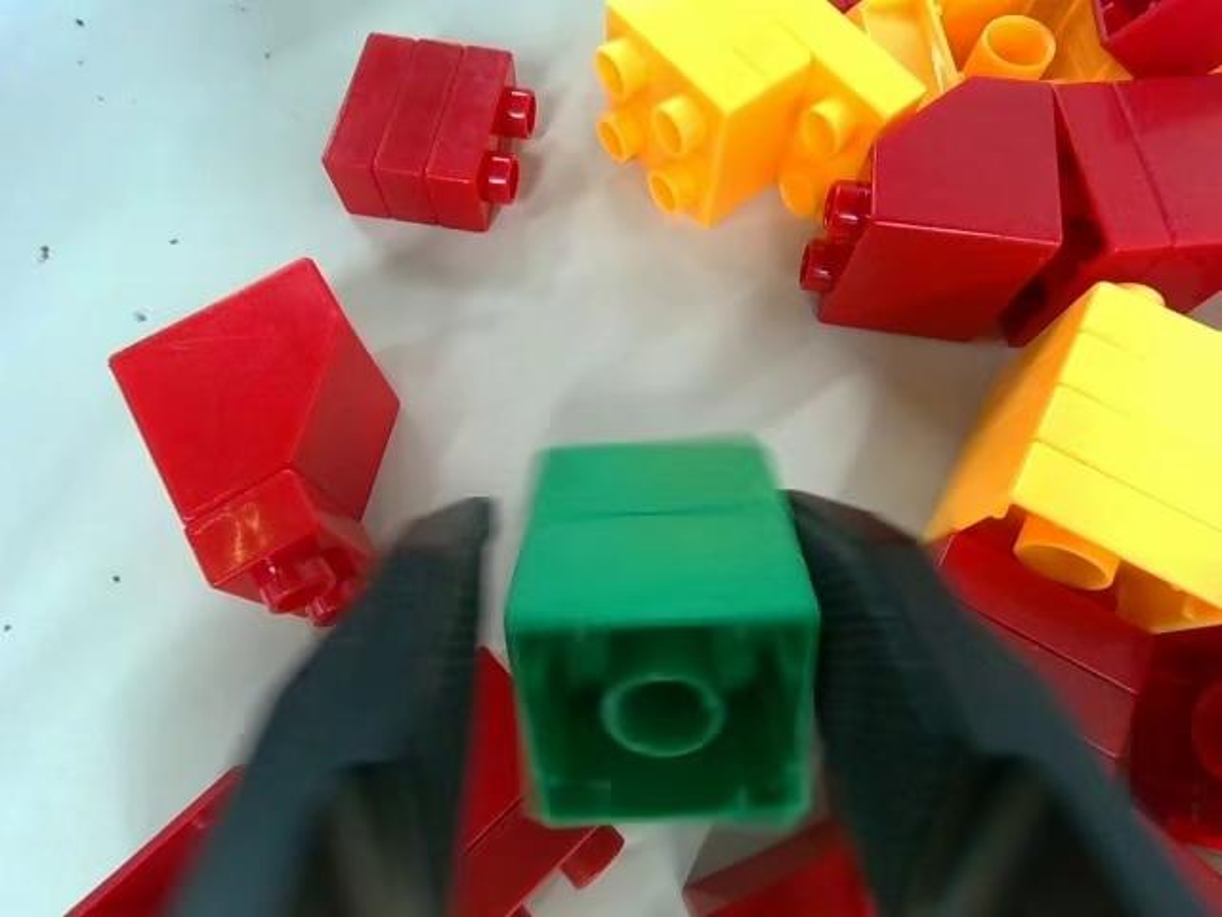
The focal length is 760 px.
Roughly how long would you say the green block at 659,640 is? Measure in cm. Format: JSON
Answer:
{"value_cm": 4.7}
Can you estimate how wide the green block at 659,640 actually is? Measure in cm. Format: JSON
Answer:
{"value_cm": 3.0}
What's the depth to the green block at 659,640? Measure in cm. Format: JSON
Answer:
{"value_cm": 7.2}
